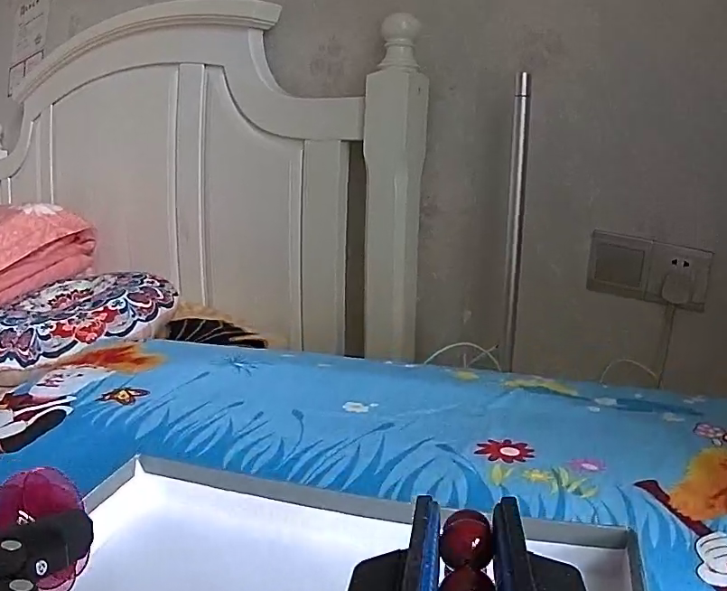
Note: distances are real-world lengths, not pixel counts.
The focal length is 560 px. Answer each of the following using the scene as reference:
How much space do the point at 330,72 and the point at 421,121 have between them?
210 millimetres

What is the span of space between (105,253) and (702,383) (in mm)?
1260

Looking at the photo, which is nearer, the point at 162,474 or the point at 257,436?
the point at 162,474

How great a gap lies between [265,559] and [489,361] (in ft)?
2.07

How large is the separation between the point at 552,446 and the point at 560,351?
45.1 centimetres

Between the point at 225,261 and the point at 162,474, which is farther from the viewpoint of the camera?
the point at 225,261

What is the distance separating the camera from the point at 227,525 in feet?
0.94

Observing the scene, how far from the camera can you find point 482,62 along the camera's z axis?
30.53 inches

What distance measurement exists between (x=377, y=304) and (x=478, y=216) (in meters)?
0.20

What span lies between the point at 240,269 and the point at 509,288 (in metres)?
0.52

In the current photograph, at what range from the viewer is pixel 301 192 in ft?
3.02

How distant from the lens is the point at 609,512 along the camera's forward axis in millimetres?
298

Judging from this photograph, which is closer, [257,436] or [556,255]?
[257,436]

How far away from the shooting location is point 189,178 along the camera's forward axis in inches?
41.28

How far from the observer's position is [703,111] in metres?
0.63

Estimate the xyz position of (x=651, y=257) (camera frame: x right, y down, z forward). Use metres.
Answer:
(0.398, -0.063, 0.706)

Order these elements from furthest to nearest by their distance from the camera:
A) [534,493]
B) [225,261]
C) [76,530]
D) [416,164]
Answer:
[225,261], [416,164], [534,493], [76,530]

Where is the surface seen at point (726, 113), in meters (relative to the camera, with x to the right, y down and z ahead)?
(0.475, -0.270, 0.615)

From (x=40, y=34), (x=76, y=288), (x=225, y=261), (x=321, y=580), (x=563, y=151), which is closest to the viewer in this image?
(x=321, y=580)

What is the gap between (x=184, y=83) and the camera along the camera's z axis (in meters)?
1.01

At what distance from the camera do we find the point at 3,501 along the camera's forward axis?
172 millimetres

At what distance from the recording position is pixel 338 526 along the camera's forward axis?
0.910 ft

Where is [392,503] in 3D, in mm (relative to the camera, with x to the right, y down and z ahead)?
(13, 106, 272)
